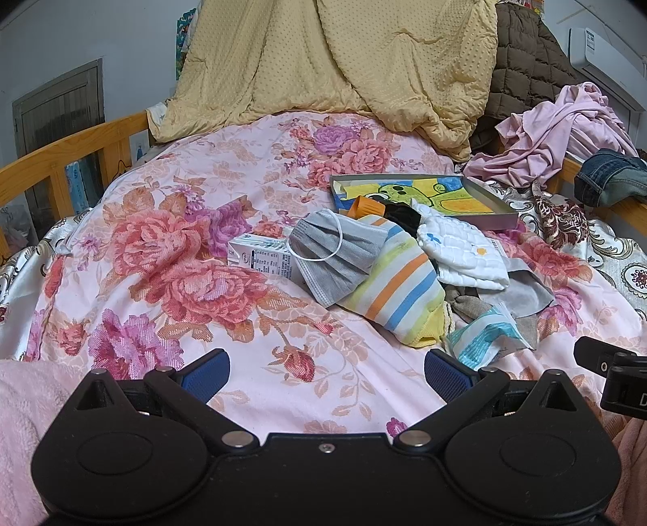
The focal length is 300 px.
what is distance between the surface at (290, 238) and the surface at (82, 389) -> Approximately 10.3 inches.
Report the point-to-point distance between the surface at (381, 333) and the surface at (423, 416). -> Best guess: 4.4 inches.
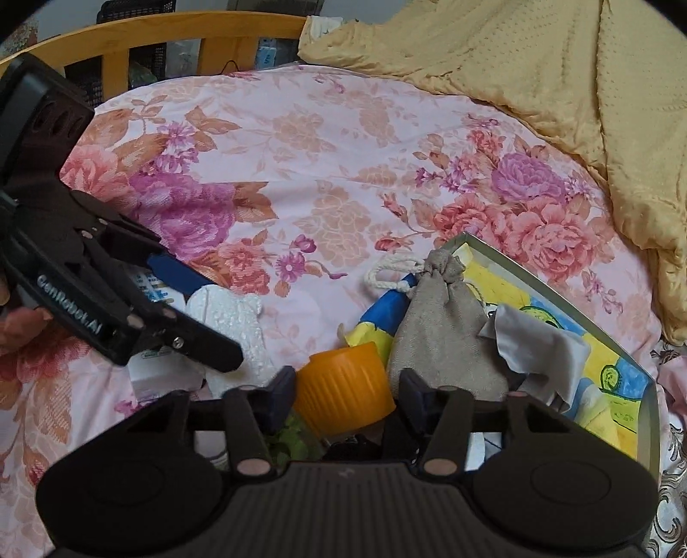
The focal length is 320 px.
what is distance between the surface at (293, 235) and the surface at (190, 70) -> Approximately 83.1 inches.
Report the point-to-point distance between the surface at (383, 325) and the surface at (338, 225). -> Best guess: 5.5 inches.
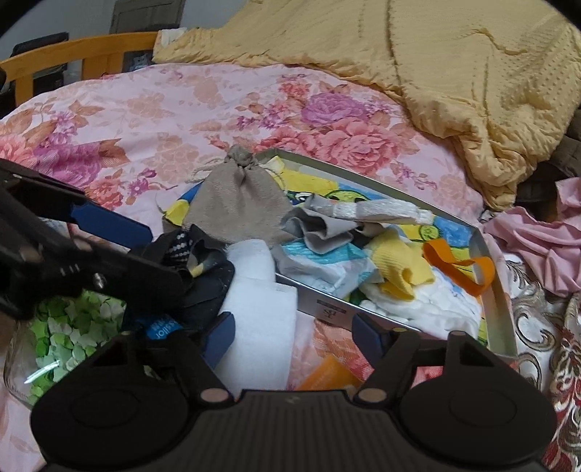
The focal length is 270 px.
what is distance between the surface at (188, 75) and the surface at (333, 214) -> Approximately 20.1 inches.
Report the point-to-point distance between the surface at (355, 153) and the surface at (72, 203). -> Best guess: 17.9 inches.
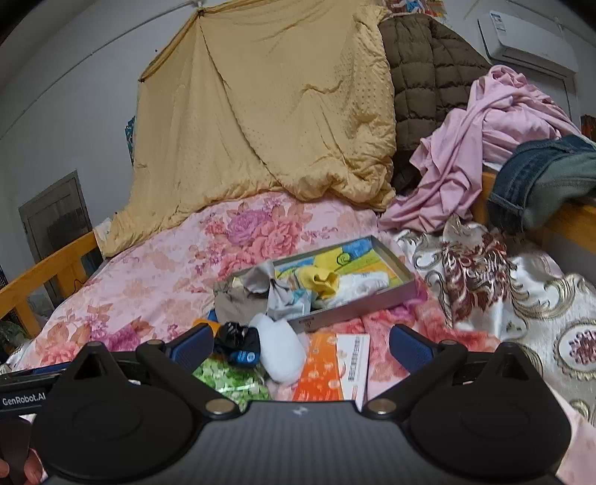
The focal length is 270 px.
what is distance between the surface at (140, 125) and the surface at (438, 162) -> Approximately 51.5 inches.
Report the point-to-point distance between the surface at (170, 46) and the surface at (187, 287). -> Best guess: 49.2 inches.
